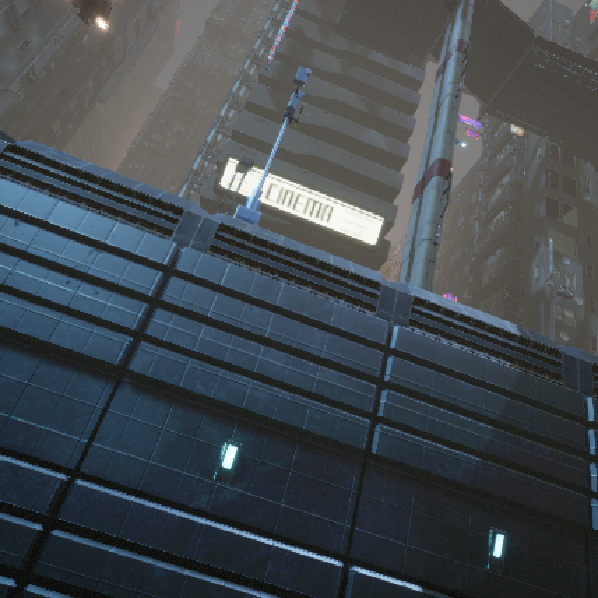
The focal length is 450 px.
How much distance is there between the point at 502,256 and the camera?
120 ft

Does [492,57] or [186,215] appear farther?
[492,57]

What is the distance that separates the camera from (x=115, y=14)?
4412cm

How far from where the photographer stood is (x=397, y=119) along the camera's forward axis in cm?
3435

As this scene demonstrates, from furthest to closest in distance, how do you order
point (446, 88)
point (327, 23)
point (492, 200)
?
point (492, 200)
point (327, 23)
point (446, 88)

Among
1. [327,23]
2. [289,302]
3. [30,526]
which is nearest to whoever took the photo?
[30,526]

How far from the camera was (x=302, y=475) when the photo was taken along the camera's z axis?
996 cm

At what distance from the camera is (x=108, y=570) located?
26.4ft

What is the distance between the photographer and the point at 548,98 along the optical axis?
108ft

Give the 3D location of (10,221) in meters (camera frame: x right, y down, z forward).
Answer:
(-6.95, -1.84, 10.62)

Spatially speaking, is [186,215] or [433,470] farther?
[186,215]

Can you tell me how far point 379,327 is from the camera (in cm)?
1200

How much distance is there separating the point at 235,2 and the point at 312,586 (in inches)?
3530

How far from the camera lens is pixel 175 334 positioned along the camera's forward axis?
1044 cm

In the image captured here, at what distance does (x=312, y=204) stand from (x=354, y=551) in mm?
21480

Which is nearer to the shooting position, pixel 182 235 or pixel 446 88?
pixel 182 235

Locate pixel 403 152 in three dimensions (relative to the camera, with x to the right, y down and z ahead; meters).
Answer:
(7.37, -10.35, 32.88)

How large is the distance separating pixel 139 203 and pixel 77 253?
95.2 inches

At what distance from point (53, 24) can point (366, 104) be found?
77.8ft

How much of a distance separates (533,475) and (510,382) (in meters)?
2.43

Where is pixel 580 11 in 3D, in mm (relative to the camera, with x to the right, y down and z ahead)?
(31289, -31859, 52907)

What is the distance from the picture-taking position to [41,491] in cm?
833

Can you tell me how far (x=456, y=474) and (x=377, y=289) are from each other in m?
5.34
